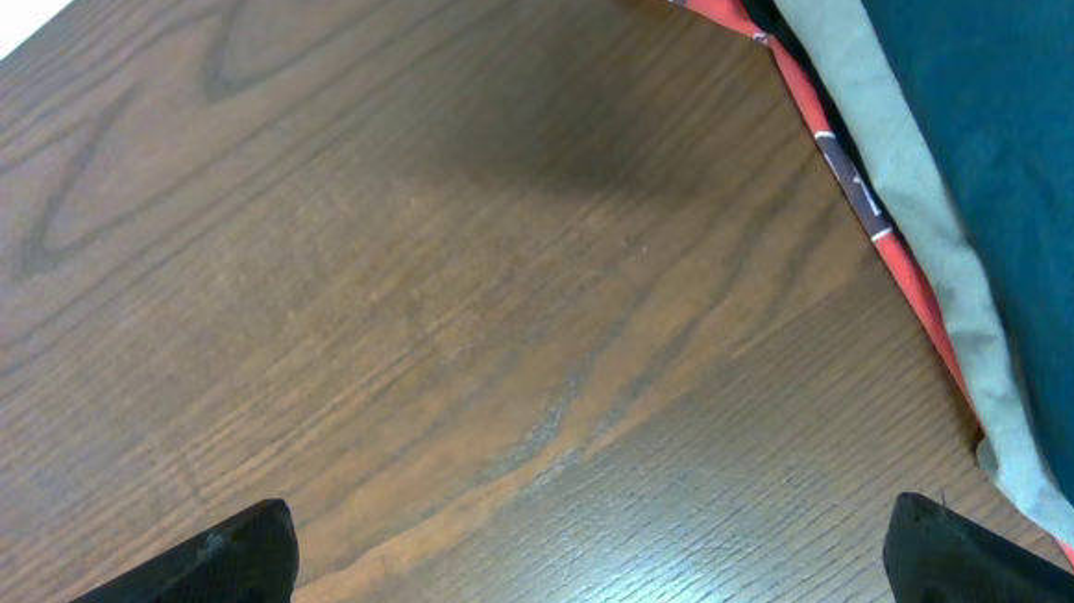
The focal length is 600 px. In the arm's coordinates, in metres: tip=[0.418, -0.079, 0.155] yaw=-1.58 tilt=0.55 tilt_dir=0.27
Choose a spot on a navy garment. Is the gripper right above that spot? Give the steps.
Navy garment: pixel (1041, 76)
Spot straight below the gripper: (649, 445)
Error right in the picture ≈ 0.129 m
Error up in the picture ≈ 0.125 m
Picture right, in the arm's axes = (cos(yaw), sin(yaw)) = (cos(-1.58), sin(-1.58)) = (-0.009, -1.000)
Picture up, in the arm's axes = (-sin(yaw), cos(yaw)) = (1.000, -0.009)
Move = error right · picture right + error up · picture up = 0.129 · (-0.009, -1.000) + 0.125 · (1.000, -0.009) = (0.124, -0.130) m
Goal = tip + move = (0.418, -0.079) + (0.124, -0.130) = (0.542, -0.209) m
Length of the move = √(0.124² + (-0.130)²) = 0.180 m
Lined up (within 0.02 m)? 0.180 ≥ 0.02, so no
